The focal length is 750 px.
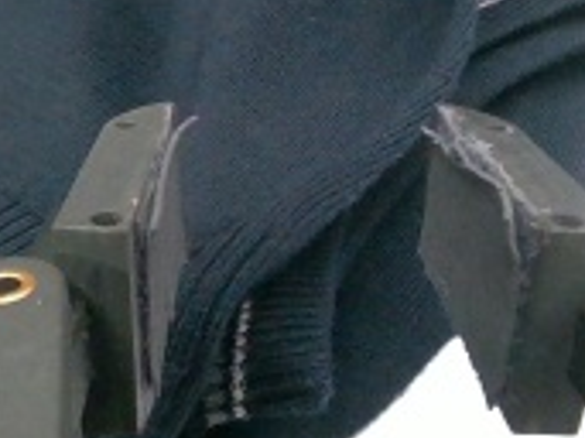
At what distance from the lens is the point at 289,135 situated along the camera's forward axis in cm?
19.8

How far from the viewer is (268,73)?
0.701 feet

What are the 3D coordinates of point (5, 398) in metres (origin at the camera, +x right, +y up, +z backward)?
(-0.022, -0.014, -0.056)

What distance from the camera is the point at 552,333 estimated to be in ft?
0.264

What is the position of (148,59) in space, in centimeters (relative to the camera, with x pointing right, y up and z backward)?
(-4.5, 5.0, -22.7)

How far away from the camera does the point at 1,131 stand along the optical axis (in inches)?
7.82

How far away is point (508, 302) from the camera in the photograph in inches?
3.25

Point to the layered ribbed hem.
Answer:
(275,354)

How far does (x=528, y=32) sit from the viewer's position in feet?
0.745

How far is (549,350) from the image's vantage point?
0.082 meters

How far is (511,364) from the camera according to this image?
0.083 metres
